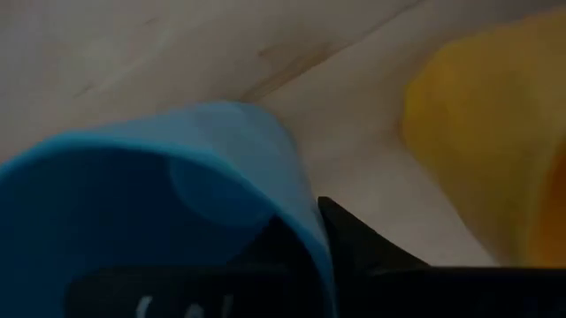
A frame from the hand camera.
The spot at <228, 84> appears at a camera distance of 0.152m.
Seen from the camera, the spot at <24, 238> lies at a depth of 0.072m.
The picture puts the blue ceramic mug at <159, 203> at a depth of 0.137m.
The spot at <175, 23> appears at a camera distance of 0.141m.
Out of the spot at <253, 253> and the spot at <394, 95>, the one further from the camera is the spot at <394, 95>.
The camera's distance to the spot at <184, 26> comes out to 0.141m.
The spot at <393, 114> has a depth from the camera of 0.157m.
